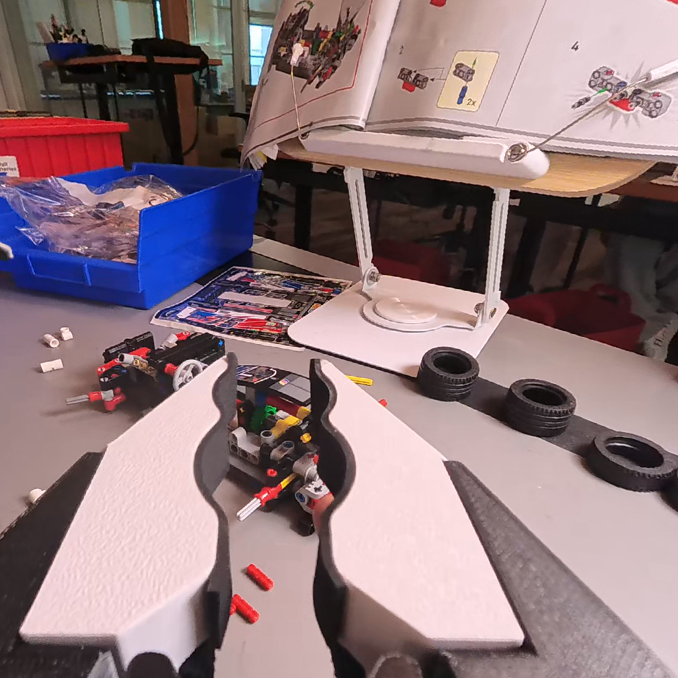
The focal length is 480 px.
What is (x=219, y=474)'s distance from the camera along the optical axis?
0.339 ft

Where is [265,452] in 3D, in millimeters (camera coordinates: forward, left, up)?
(259, 44, -66)

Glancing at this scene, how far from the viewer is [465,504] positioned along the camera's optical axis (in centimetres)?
8.4

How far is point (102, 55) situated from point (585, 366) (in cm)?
385.0

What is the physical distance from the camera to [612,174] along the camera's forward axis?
0.33 metres

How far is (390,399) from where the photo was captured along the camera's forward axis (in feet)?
1.21

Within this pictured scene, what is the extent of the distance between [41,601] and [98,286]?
1.556 feet

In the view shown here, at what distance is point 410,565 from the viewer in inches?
2.77

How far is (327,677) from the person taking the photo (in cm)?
17.4

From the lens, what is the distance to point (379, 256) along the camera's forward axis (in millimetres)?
2508

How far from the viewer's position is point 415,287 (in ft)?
1.92

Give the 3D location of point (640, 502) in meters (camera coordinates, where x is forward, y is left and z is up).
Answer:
(0.289, -0.170, -0.098)

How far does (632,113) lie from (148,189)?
506mm

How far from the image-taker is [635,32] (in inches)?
13.03

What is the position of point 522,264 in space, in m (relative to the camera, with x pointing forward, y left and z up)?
(1.999, -0.675, 0.253)
